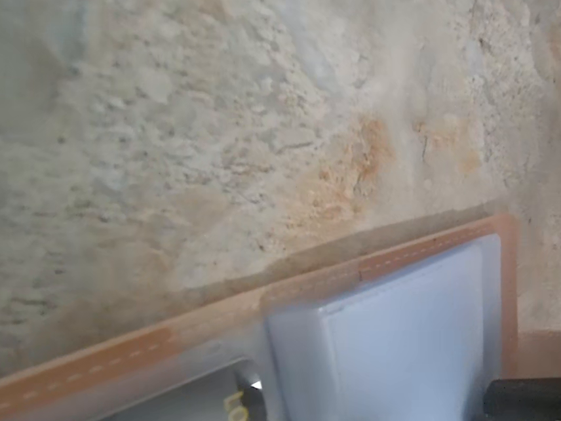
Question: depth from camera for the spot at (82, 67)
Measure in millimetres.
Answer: 83 mm

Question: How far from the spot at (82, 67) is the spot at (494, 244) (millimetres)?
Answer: 103 mm

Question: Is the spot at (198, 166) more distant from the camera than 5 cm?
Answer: Yes

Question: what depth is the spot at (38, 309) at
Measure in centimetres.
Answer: 8.0 cm

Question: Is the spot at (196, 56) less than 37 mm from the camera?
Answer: No

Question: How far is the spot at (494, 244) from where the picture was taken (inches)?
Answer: 4.7 in

